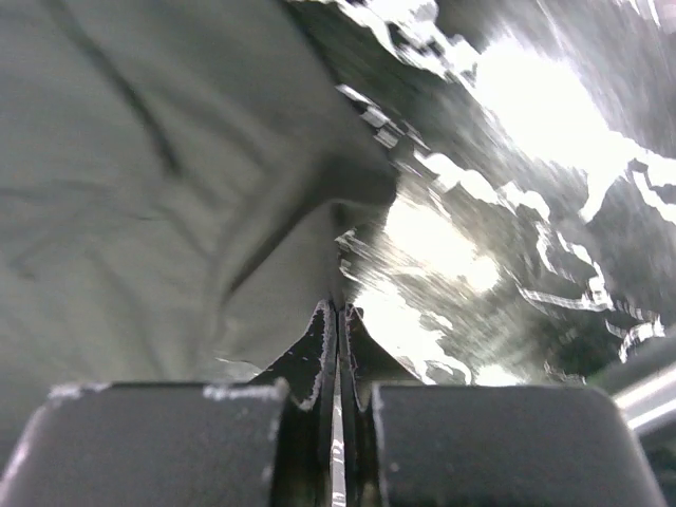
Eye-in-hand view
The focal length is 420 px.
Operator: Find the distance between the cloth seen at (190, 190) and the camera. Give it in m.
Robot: Maybe 0.203 m.
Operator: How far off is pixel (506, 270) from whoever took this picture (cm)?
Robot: It's about 19.3 cm away.
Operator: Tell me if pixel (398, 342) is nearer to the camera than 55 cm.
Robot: yes
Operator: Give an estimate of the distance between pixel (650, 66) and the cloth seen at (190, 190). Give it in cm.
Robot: Looks like 19.3 cm.
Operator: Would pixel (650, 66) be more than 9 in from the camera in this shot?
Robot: no
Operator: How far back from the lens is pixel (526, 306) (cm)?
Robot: The camera is 20.2 cm from pixel (526, 306).
